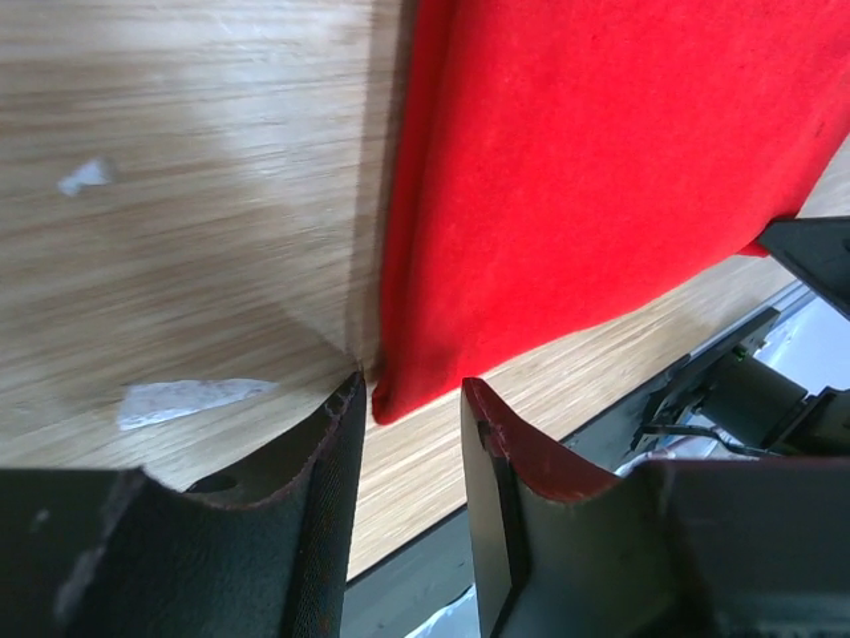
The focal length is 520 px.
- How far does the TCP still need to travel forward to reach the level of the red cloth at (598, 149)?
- 5.1 cm.
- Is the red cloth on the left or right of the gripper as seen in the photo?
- Right.
